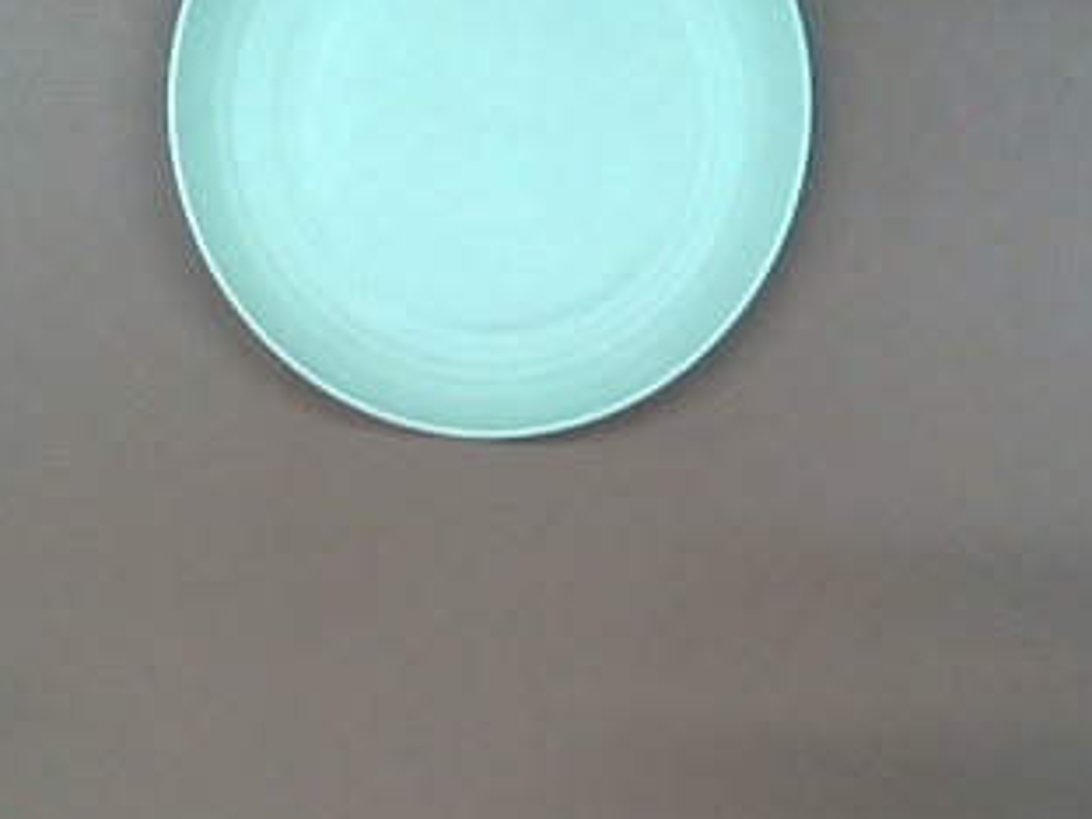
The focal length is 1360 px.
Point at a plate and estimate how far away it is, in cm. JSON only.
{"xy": [495, 47], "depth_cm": 48.7}
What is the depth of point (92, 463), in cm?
52.5
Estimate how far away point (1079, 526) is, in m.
0.52
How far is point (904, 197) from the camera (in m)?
0.50
